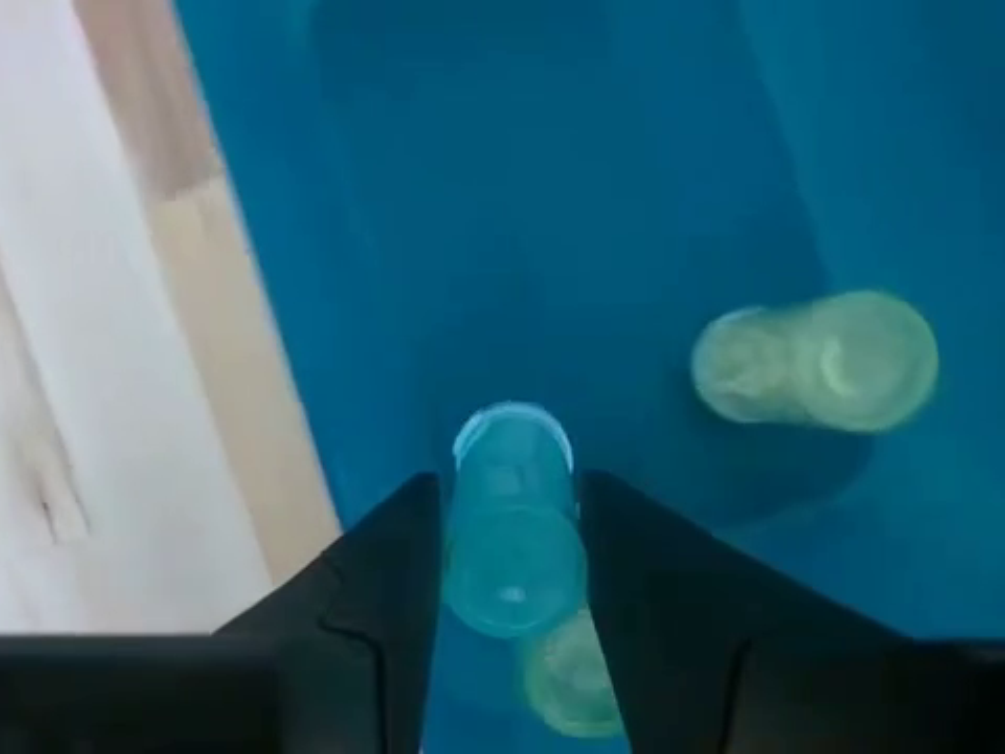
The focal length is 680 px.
> If the camera pans right, does the pale yellow-green bottle near (815, 361) leave the frame earlier or later than whatever is at the centre right now?
A. later
B. earlier
A.
> If the teal pill bottle near (509, 522) drifted to the right in the image and the pale yellow-green bottle near (815, 361) didn't move, would the two get closer horizontally?
A. no
B. yes
B.
